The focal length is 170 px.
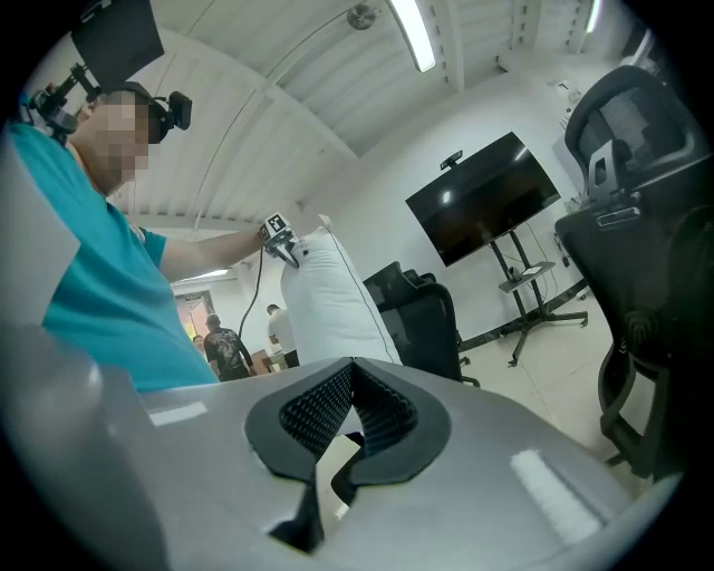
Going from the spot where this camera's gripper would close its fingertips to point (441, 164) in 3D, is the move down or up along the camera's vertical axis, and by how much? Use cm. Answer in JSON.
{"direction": "up", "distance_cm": 112.1}

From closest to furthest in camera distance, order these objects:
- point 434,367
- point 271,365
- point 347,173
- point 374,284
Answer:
point 434,367 → point 374,284 → point 347,173 → point 271,365

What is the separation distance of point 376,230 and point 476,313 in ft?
4.853

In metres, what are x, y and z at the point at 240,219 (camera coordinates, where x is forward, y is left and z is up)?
(2.157, 1.755, 0.930)

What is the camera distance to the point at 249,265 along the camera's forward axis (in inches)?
134.43

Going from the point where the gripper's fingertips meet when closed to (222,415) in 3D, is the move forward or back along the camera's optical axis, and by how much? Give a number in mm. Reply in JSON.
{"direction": "back", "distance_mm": 47}

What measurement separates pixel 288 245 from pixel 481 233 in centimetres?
140.0

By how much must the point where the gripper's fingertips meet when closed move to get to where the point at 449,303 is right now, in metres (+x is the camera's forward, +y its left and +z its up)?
(0.432, -0.326, -0.027)

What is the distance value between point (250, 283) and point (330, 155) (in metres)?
3.020

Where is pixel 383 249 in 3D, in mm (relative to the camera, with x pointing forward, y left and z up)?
(1963, -311, 376)

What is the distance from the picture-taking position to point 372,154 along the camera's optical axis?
1872 mm

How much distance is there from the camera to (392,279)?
66.3cm

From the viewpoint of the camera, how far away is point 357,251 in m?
2.125

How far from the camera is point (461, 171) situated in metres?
1.138

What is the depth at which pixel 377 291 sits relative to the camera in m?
0.735

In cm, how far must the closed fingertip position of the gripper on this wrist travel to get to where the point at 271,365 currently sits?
365.7

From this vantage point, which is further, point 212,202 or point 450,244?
point 212,202

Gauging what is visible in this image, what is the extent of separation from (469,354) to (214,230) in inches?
138.20

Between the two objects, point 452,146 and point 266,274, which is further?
point 266,274

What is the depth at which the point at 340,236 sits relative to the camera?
7.276 ft

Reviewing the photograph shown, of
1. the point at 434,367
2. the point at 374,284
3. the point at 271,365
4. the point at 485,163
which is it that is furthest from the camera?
the point at 271,365

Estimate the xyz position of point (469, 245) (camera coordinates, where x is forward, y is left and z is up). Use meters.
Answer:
(1.211, -0.914, 0.285)

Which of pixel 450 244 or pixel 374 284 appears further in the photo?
pixel 450 244

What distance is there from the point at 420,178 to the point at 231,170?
2099mm

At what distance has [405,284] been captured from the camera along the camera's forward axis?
615mm

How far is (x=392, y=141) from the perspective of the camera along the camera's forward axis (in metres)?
1.732

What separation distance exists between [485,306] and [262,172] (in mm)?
2936
